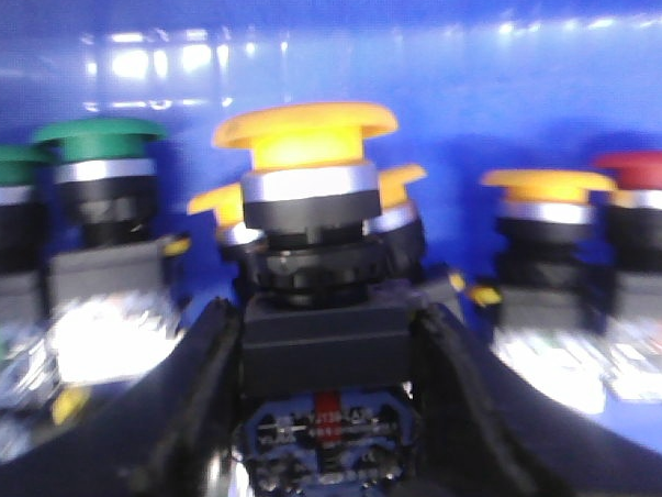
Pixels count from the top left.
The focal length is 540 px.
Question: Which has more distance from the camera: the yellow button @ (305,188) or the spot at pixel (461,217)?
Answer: The spot at pixel (461,217), by depth.

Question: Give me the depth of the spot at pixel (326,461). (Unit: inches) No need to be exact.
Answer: Roughly 5 inches.

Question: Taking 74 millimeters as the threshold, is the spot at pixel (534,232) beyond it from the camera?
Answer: Yes.

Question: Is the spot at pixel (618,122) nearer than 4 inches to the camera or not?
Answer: No.

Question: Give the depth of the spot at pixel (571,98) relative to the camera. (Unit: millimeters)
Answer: Somewhere near 193 millimeters.

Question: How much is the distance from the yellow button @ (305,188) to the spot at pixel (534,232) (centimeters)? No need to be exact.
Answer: Roughly 9 centimeters.

